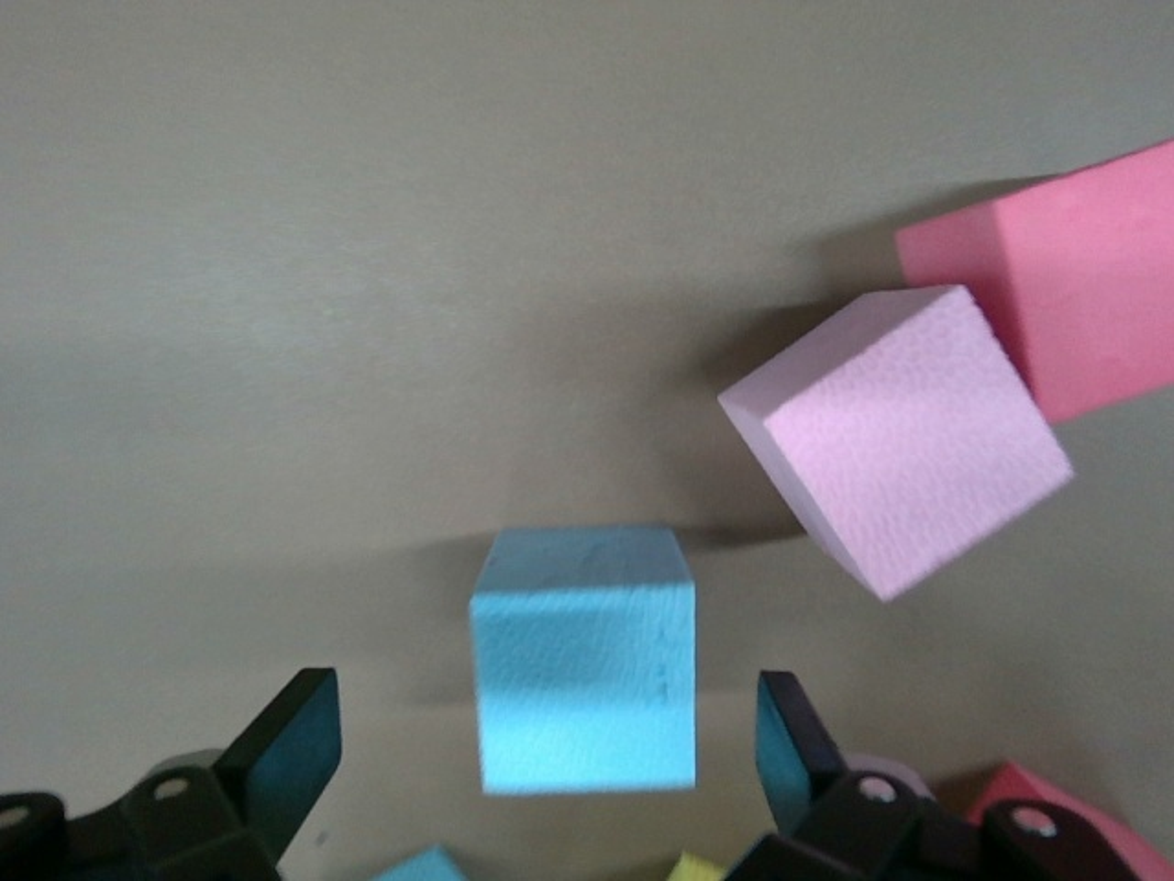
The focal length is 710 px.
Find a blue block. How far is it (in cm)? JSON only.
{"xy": [580, 613], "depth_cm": 18.2}
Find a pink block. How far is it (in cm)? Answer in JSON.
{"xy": [1066, 261], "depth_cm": 17.6}
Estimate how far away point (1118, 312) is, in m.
0.18
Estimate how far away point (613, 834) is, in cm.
26.8
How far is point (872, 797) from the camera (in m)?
0.10
